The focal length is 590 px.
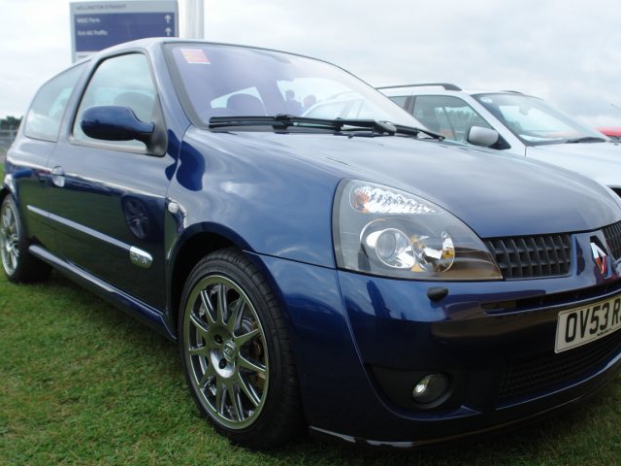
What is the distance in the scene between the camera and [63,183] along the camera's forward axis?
3.01 meters

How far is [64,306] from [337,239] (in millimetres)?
2422

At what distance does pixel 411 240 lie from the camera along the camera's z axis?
5.25 feet

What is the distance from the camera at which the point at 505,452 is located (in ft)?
6.31

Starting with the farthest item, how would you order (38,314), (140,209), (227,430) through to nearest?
(38,314) → (140,209) → (227,430)

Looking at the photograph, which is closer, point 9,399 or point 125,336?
point 9,399

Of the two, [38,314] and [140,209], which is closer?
[140,209]

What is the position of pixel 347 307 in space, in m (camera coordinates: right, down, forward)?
(0.10, 0.20, 1.56)

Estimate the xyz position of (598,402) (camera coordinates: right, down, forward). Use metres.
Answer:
(1.10, 0.65, 2.26)

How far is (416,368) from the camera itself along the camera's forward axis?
1.54m

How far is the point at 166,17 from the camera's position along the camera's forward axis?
1222cm

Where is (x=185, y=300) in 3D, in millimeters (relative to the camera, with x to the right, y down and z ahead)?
(-446, 241, 2114)

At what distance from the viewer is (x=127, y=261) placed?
8.14ft

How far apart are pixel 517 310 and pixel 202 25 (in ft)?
22.3

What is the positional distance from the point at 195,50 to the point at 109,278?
1.11 m

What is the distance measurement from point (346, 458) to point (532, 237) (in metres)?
0.90

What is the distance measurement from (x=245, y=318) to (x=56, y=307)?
2.01m

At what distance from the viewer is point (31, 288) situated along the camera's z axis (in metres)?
3.84

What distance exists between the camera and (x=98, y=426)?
6.80 ft

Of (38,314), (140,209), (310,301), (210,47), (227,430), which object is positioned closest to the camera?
(310,301)

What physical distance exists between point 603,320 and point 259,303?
1050 millimetres

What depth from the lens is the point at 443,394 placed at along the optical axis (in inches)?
63.4

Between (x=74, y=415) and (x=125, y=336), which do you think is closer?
(x=74, y=415)
